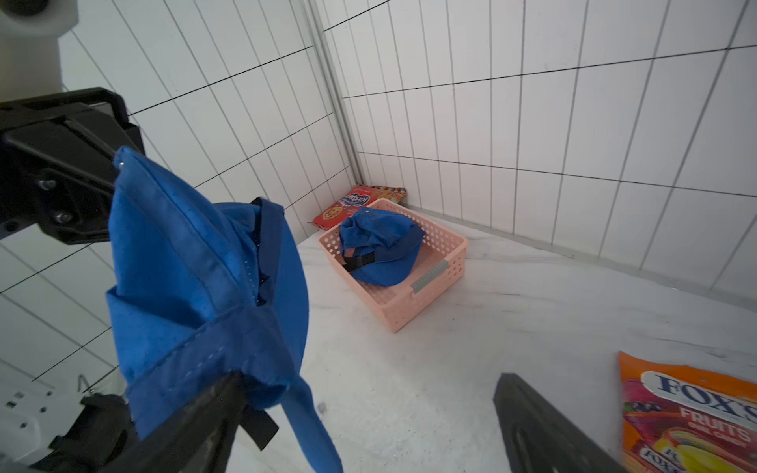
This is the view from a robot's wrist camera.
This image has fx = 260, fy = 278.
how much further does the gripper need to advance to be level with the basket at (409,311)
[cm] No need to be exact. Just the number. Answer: 31
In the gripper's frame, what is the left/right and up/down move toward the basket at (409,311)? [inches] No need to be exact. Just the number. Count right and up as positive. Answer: 3, -9
